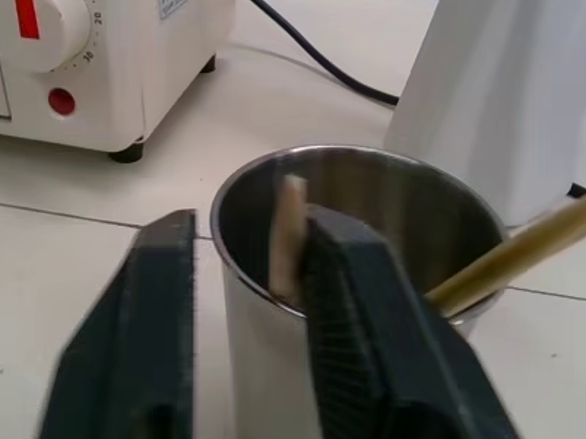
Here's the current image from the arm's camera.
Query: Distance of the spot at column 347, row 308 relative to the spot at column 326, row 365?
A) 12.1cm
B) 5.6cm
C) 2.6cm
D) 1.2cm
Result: D
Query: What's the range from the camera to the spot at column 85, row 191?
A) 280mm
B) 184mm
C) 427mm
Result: A
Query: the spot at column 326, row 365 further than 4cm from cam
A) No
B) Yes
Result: B
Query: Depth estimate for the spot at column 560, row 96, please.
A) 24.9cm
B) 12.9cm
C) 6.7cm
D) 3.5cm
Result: A
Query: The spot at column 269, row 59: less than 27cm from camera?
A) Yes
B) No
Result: B
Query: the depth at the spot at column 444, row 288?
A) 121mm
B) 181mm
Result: A
